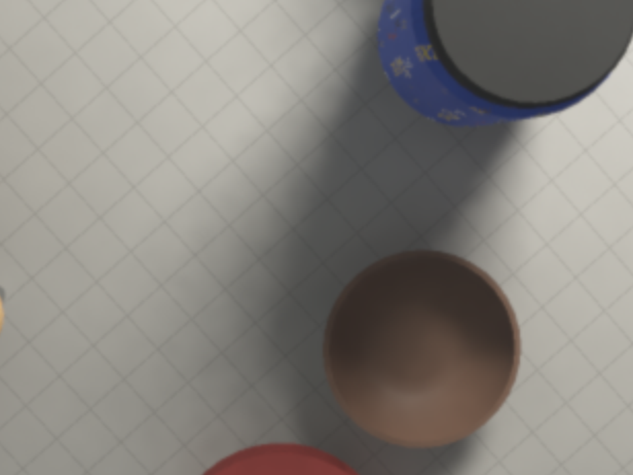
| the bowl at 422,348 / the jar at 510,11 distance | 20.6 cm. |
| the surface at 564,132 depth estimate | 61.6 cm. |
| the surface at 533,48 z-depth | 46.6 cm. |
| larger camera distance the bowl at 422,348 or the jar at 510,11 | The bowl. |
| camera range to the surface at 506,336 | 59.7 cm. |
